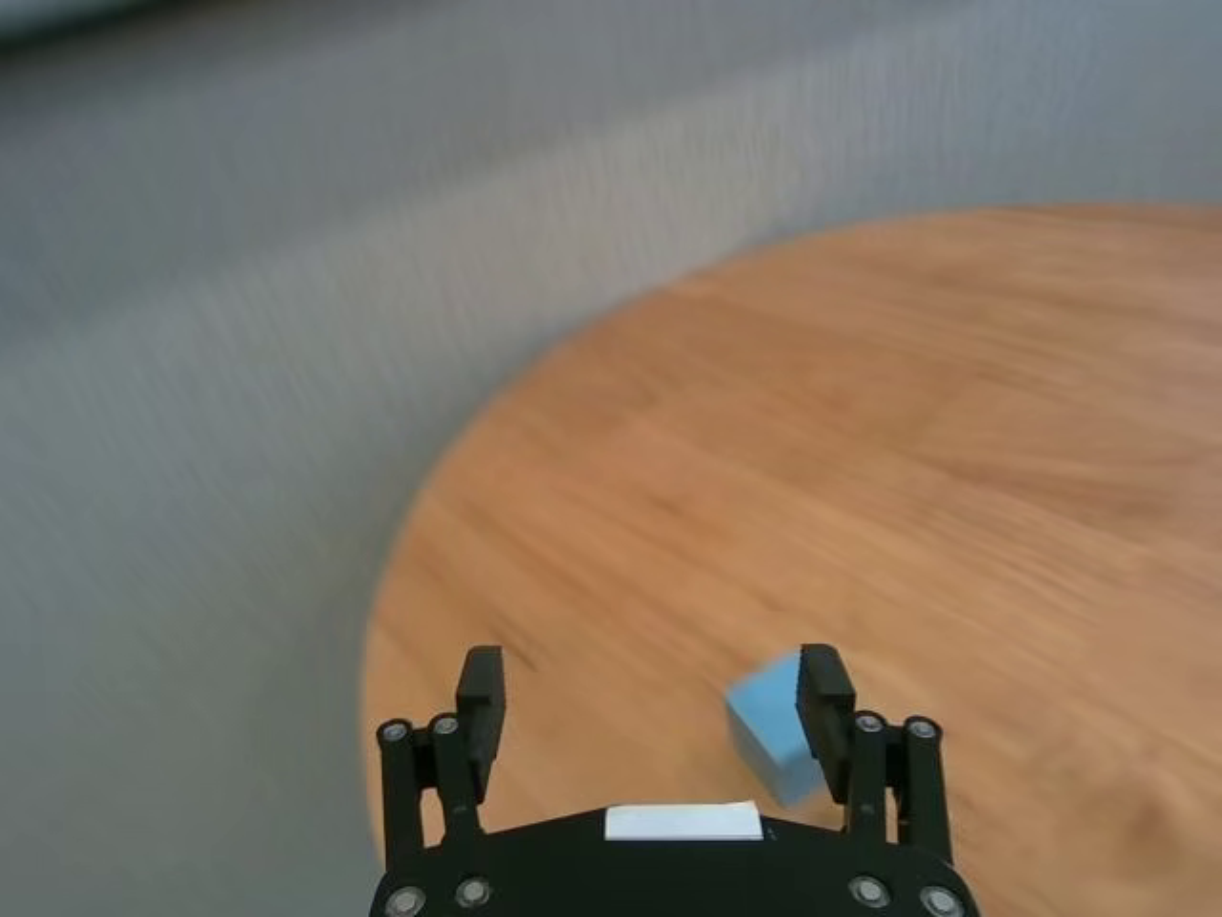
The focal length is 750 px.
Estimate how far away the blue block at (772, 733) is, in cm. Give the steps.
Real size ≈ 4.2 cm
Endpoints: (759, 671), (787, 805)
Size in the image = √((787 − 759)² + (805 − 671)²) = 137 px
Distance = focal length × real size ÷ size in the image = 750 × 4.2 ÷ 137 = 23.0 cm
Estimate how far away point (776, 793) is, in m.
0.238
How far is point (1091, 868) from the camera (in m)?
0.210
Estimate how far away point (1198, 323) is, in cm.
38.3
